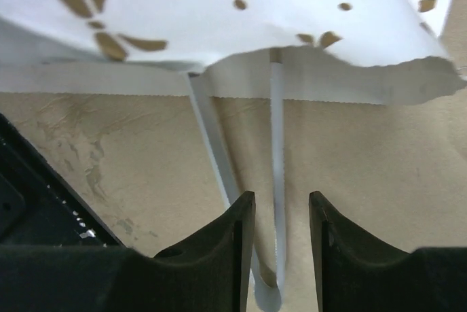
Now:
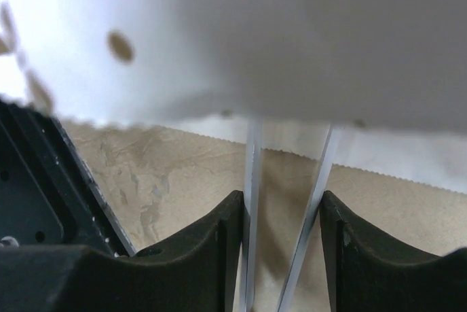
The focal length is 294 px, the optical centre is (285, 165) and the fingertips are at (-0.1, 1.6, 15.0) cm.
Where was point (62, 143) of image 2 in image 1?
[7, 127]
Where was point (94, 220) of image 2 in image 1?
[49, 187]
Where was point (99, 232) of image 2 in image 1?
[55, 196]
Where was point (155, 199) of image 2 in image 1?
[94, 163]
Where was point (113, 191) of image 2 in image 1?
[59, 161]
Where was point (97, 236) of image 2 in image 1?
[54, 199]
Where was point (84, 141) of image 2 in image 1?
[22, 121]
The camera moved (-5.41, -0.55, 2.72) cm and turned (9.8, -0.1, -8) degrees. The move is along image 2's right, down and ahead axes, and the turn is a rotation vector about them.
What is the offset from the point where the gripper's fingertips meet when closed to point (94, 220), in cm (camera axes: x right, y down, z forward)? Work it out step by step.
In image 1: (49, 187)
Lens distortion: small
With the camera's turn undone = (49, 187) rotated by (-9.8, 0.1, 8) degrees = (41, 204)
Disparity in x = 41 − 94 = -53 px
Pixels from centre = 41 − 285 = -244 px
Depth = (focal length × move right − pixels from centre × move ahead) ÷ disparity = (294 × (-5.41) − (-244) × 2.72) ÷ (-53) = (-1590.54 − (-663.68)) ÷ (-53) = -926.86 ÷ (-53) = 17.5 cm
Right of the camera = (x − centre x) × depth ÷ focal length = (94 − 285) × 17.5 ÷ 294 = -11.4 cm
Down from the camera = (y − centre y) × depth ÷ focal length = (220 − 165) × 17.5 ÷ 294 = 3.3 cm
Offset = (right, down, depth) − fingertips = (-11.4, 3.3, 17.5) − (-0.1, 1.6, 15.0) = (-11.3, 1.7, 2.5) cm
Between the fingers? no
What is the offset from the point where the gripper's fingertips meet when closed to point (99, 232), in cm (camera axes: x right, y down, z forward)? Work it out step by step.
In image 1: (55, 196)
Lens distortion: small
With the camera's turn undone = (55, 196) rotated by (-9.8, 0.1, 8) degrees = (45, 214)
Disparity in x = 45 − 99 = -54 px
Pixels from centre = 45 − 285 = -240 px
Depth = (focal length × move right − pixels from centre × move ahead) ÷ disparity = (294 × (-5.41) − (-240) × 2.72) ÷ (-54) = (-1590.54 − (-652.8)) ÷ (-54) = -937.74 ÷ (-54) = 17.4 cm
Right of the camera = (x − centre x) × depth ÷ focal length = (99 − 285) × 17.4 ÷ 294 = -11.0 cm
Down from the camera = (y − centre y) × depth ÷ focal length = (232 − 165) × 17.4 ÷ 294 = 4.0 cm
Offset = (right, down, depth) − fingertips = (-11.0, 4.0, 17.4) − (-0.1, 1.6, 15.0) = (-10.9, 2.4, 2.4) cm
Between the fingers? no
